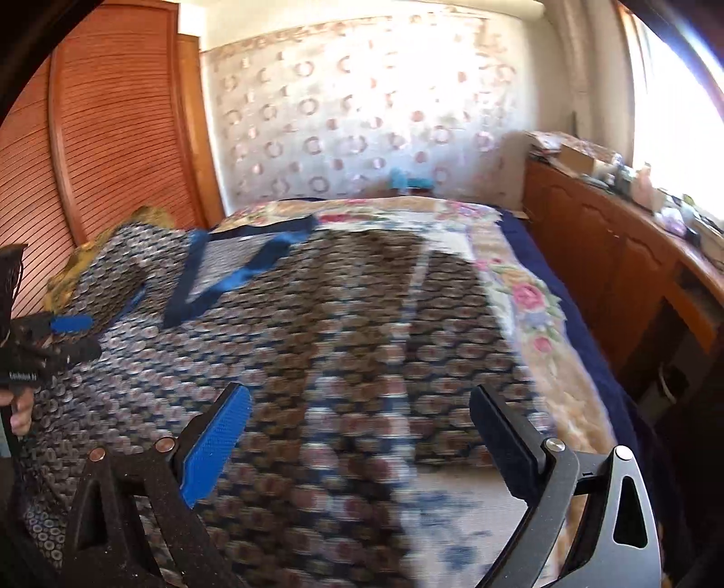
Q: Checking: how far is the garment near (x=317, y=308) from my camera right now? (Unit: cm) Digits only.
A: 24.5
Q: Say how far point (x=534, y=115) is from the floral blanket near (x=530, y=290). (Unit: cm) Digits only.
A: 161.3
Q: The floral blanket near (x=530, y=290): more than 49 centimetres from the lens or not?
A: Yes
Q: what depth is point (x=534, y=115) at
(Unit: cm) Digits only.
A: 130.5
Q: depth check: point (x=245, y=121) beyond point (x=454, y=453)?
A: Yes
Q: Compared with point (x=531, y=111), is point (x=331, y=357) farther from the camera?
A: No
